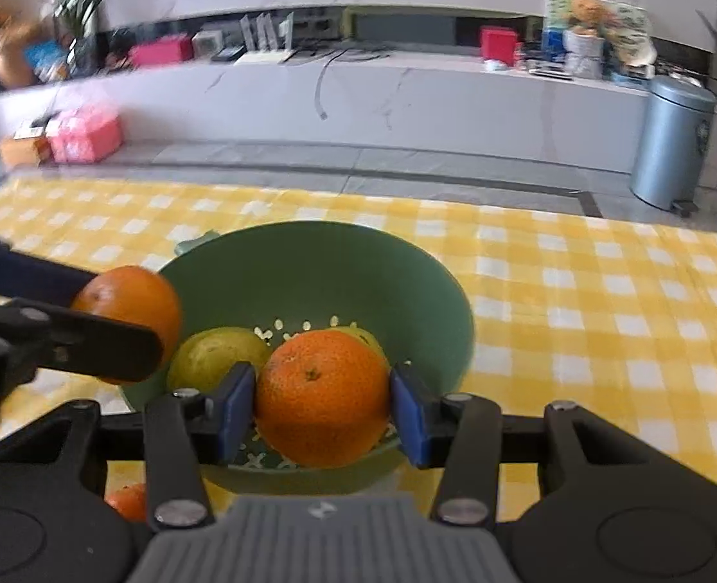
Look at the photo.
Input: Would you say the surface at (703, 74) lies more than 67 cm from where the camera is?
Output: yes
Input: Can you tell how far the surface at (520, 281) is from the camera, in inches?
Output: Looks like 15.9 in.
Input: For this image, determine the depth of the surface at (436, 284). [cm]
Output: 29.0 cm.
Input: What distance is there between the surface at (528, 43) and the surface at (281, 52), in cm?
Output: About 94.2 cm.
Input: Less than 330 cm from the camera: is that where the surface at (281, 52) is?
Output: yes
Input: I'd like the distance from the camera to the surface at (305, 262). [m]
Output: I'd say 0.337 m.
